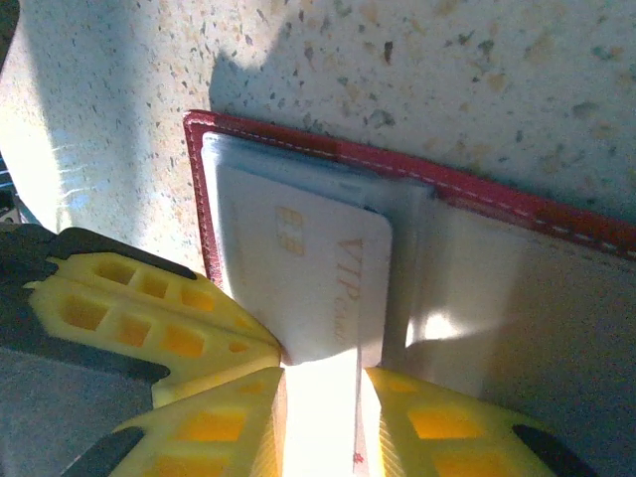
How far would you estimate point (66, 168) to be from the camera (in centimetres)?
27.3

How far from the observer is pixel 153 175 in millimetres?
165

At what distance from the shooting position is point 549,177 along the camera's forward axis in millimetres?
59

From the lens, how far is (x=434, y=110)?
67 millimetres

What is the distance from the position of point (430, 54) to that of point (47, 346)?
90 mm

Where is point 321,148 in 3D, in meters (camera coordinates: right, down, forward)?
(0.000, -0.021, 0.088)

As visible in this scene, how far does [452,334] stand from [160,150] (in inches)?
4.99

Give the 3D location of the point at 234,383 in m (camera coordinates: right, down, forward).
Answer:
(-0.018, 0.029, 0.080)

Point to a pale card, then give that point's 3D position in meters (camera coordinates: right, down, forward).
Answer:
(309,269), at (-0.002, 0.006, 0.090)

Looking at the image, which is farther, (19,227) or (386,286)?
(19,227)

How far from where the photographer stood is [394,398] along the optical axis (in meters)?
0.072

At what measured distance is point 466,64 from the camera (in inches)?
2.39

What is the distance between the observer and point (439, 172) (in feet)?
0.229

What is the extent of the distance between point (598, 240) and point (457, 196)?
22mm

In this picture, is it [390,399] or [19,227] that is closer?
[390,399]

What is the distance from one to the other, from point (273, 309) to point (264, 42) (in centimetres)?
6.8

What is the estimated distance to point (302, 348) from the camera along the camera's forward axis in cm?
10.5
